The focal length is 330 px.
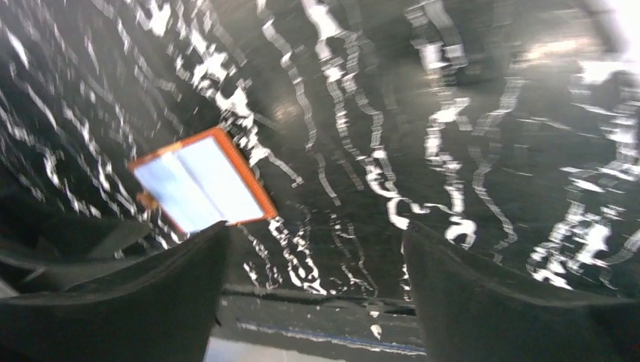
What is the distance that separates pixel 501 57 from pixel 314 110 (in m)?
0.13

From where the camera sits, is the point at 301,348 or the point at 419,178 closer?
the point at 419,178

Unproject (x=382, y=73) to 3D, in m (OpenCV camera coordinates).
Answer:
(0.041, -0.071, 0.216)

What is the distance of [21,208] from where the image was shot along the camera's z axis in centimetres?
28.4

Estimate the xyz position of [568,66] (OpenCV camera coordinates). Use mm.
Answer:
(136, -63, 178)

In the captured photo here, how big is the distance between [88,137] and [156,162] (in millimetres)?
103

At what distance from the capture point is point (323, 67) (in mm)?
228

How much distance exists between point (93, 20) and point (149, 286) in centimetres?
29.4

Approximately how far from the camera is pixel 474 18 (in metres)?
0.18

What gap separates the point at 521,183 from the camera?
0.739ft

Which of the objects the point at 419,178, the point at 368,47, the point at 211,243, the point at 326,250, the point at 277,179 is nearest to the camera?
the point at 211,243

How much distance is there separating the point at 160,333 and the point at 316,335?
41.3 cm

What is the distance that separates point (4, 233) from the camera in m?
0.26

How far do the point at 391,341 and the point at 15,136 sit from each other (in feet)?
1.82

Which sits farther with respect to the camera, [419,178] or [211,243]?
[419,178]

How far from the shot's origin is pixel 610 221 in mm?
219

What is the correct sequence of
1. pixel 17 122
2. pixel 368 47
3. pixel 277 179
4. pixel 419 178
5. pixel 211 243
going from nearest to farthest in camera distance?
pixel 211 243 < pixel 368 47 < pixel 419 178 < pixel 277 179 < pixel 17 122

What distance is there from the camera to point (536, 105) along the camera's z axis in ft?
0.64

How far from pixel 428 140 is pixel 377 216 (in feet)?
0.28

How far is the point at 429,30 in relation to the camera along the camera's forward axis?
0.19 m

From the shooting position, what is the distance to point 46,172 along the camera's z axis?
1.494ft

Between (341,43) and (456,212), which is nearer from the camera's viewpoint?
(341,43)

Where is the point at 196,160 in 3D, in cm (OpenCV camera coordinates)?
(-11.9, -2.0, 31.6)
